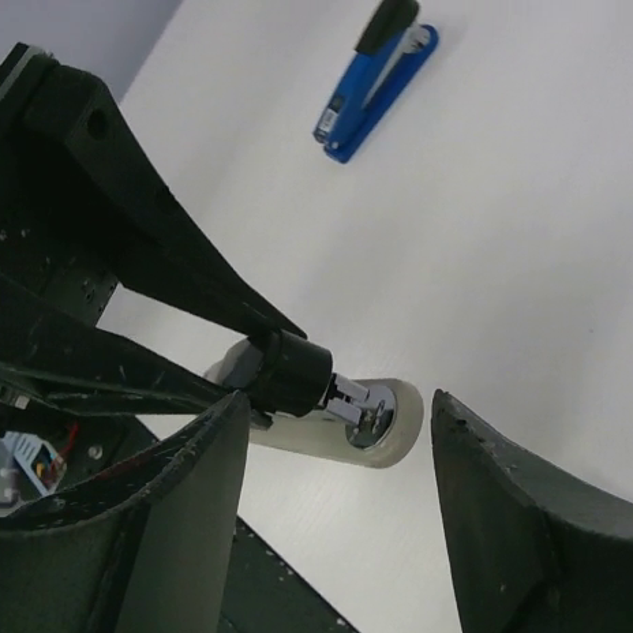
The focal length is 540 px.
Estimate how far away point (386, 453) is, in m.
0.208
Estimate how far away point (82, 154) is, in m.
0.136
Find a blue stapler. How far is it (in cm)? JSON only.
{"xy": [394, 47], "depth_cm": 47.1}
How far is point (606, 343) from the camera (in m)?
0.353
